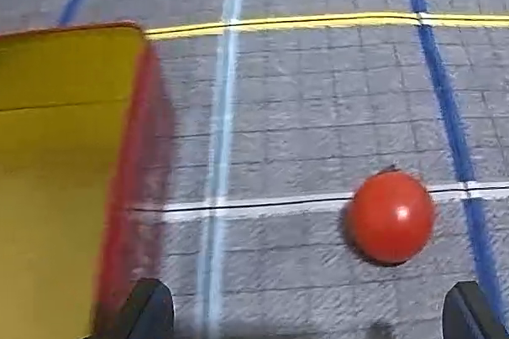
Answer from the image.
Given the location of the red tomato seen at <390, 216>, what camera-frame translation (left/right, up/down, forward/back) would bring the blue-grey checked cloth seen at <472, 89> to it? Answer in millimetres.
52 millimetres left, then 53 millimetres down, then 66 millimetres back
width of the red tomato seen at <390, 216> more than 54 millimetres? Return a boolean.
False
